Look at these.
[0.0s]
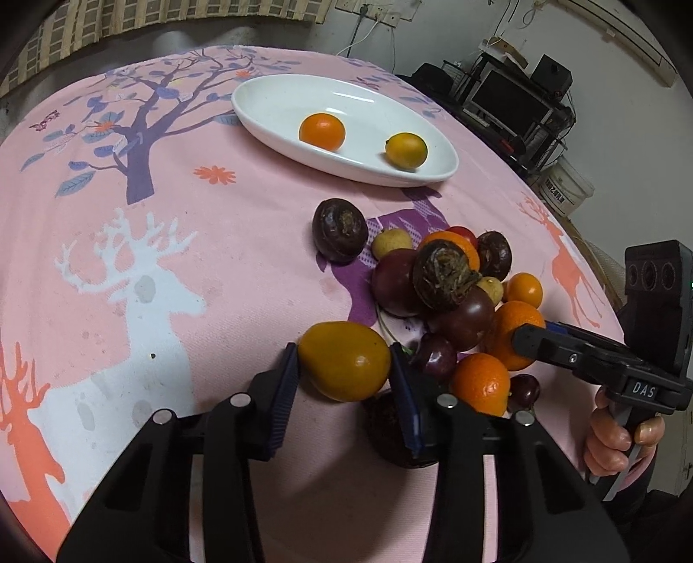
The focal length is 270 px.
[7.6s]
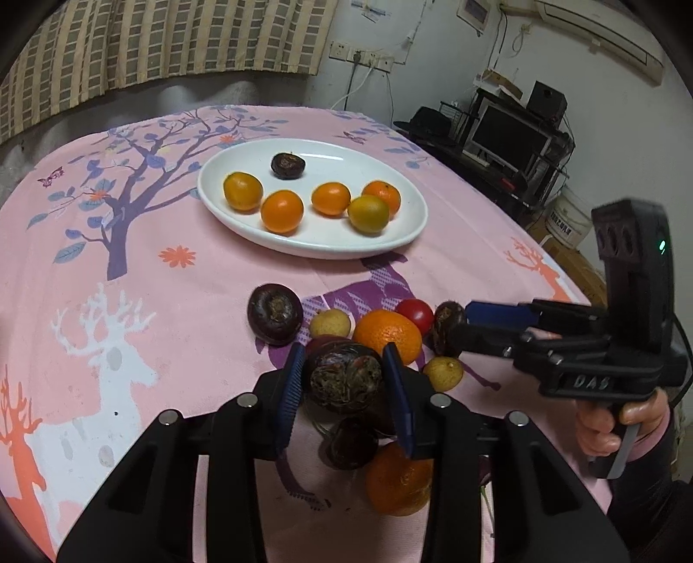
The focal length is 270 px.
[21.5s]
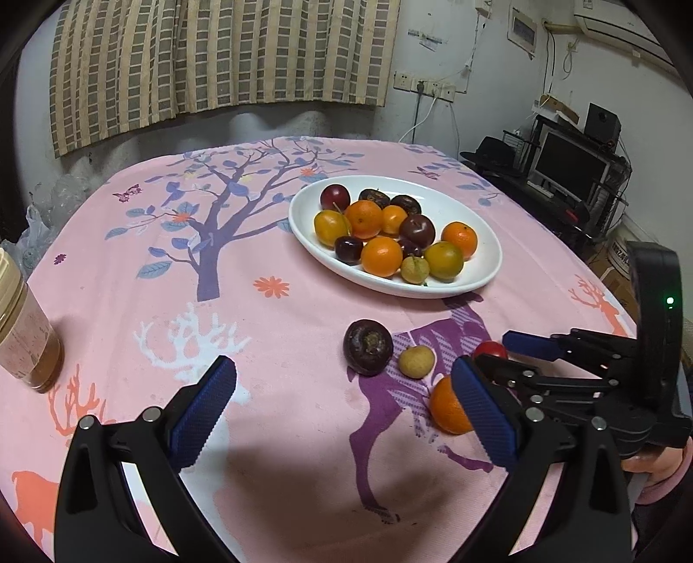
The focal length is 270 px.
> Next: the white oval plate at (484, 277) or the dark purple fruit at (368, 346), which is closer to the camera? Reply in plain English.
Between the dark purple fruit at (368, 346) and the white oval plate at (484, 277), the nearer to the camera turns out to be the dark purple fruit.
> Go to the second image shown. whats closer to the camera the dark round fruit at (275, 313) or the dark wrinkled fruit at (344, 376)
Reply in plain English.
Between the dark round fruit at (275, 313) and the dark wrinkled fruit at (344, 376), the lens is nearest to the dark wrinkled fruit.
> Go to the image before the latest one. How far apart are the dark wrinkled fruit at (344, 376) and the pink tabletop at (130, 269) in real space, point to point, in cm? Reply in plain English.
The estimated distance from the pink tabletop at (130, 269) to the dark wrinkled fruit at (344, 376) is 19.7 cm.
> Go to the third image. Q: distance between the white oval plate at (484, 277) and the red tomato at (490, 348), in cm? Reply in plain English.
distance from the white oval plate at (484, 277) to the red tomato at (490, 348) is roughly 8.1 cm
